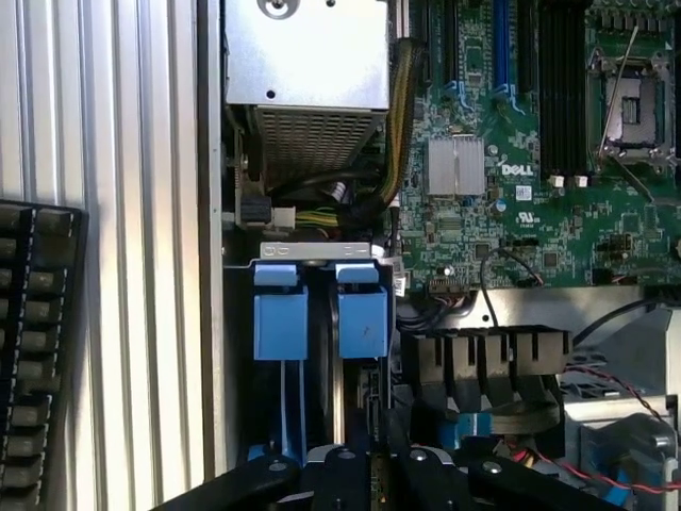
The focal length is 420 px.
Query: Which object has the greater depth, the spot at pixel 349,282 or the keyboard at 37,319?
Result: The keyboard at 37,319
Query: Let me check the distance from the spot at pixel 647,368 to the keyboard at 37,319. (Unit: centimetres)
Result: 39.1 cm
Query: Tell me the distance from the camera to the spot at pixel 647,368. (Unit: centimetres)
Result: 26.6 cm
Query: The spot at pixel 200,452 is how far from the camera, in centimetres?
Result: 31.6 cm
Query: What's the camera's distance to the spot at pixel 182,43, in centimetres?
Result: 31.0 cm
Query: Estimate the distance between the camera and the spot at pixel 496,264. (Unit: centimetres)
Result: 32.1 cm
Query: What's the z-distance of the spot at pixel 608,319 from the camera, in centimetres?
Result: 29.8 cm
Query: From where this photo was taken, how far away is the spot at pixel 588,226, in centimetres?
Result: 33.2 cm
